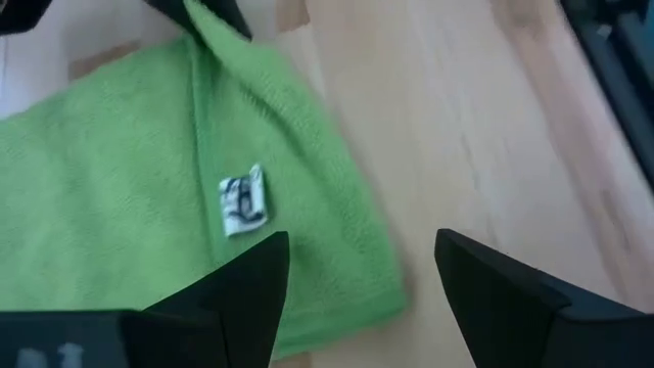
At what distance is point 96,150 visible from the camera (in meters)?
0.161

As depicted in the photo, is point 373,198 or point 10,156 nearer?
point 373,198

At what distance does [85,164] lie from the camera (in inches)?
6.29

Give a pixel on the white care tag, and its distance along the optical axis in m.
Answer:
[243, 200], 0.136 m

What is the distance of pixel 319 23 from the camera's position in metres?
0.160

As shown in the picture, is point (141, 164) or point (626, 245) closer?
point (626, 245)

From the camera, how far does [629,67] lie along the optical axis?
0.126 meters

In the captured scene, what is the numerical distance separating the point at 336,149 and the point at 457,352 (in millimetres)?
87

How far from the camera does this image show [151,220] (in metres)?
0.145

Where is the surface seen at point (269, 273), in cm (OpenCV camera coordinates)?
(-1.5, 2.1, 8.2)

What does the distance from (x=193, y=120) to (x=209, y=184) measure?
0.034 meters

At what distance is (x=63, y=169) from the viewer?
16.1 centimetres

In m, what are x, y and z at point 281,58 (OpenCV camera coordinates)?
(-0.022, -0.058, 0.149)

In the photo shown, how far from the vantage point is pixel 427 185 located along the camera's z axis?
131 mm

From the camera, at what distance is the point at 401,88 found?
14.3 cm

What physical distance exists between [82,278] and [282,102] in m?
0.118

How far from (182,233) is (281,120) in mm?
65
